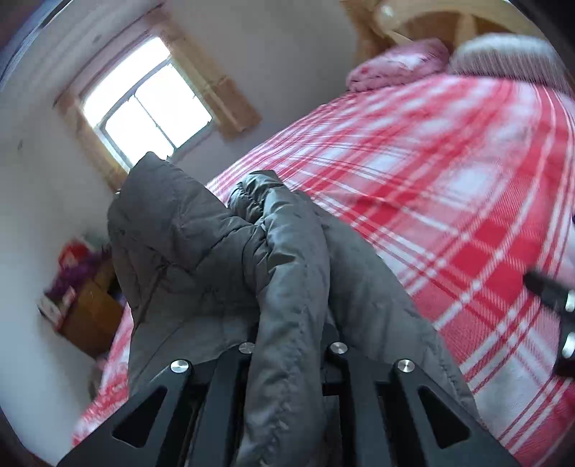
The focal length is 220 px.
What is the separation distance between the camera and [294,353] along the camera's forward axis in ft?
0.245

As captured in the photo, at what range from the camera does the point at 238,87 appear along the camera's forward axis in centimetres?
163.9

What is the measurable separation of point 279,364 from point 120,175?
2336 mm

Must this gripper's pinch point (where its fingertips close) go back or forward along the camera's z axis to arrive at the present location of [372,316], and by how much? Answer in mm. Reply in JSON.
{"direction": "back", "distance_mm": 22}

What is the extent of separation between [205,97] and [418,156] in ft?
6.590

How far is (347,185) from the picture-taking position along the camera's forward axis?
314 mm

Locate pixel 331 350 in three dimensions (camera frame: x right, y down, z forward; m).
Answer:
(0.017, 0.042, 0.081)

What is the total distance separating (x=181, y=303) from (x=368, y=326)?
0.161 m

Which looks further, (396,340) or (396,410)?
(396,340)

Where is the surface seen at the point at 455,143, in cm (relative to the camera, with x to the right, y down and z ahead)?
(24.7, -15.4, 23.1)

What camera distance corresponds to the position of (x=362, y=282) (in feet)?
0.397

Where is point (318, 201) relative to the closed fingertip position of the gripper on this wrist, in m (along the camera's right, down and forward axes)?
(0.045, -0.103, 0.195)

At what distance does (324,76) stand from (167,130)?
5.494 ft

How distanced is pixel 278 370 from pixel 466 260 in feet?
0.531

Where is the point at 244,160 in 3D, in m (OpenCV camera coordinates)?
(-0.233, -0.454, 1.072)

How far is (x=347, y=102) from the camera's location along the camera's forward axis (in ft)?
2.712

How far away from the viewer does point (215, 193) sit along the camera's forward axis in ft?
2.697

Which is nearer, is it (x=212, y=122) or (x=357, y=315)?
(x=357, y=315)

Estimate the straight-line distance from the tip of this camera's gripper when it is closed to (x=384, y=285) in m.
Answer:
0.058

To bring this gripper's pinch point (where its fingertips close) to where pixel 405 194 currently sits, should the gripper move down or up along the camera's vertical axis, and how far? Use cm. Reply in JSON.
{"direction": "up", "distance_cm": 9.7}

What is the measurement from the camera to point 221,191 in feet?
2.554

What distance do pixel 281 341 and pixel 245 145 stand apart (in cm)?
216.0

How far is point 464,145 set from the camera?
21.6 centimetres

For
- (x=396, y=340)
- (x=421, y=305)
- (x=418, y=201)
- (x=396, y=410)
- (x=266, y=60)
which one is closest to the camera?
(x=396, y=410)

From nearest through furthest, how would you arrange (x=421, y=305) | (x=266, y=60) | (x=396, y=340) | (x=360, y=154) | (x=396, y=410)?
(x=396, y=410), (x=396, y=340), (x=421, y=305), (x=360, y=154), (x=266, y=60)

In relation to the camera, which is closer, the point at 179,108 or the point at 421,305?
the point at 421,305

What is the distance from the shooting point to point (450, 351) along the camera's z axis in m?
0.101
